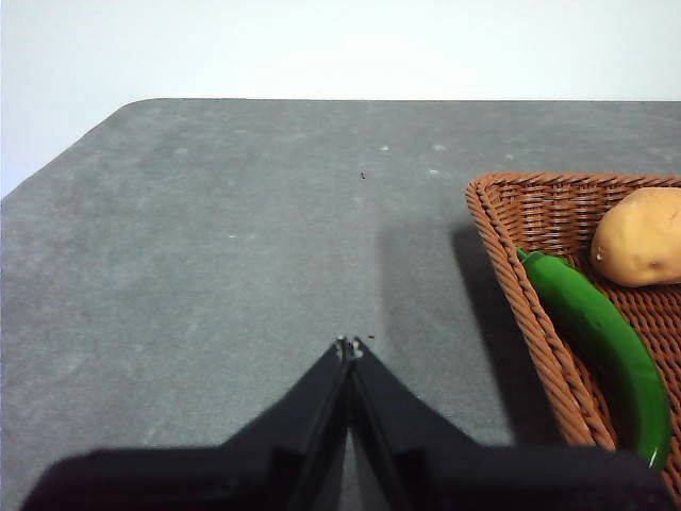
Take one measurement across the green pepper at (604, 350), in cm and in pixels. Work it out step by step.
Actual size ≈ 3.3 cm
Opposite edges: (583, 362), (637, 333)
Size in pixels = sqrt((637 - 583)^2 + (362 - 333)^2) = 61 px
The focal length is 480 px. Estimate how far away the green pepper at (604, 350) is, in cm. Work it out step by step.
Depth = focal length * actual size / size in pixels = 480 * 3.3 / 61 = 26.0 cm
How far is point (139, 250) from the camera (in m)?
0.387
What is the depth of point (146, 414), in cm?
25.7
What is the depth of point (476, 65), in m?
0.715
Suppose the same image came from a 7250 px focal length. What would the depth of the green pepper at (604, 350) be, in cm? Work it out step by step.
Depth = focal length * actual size / size in pixels = 7250 * 3.3 / 61 = 392.2 cm
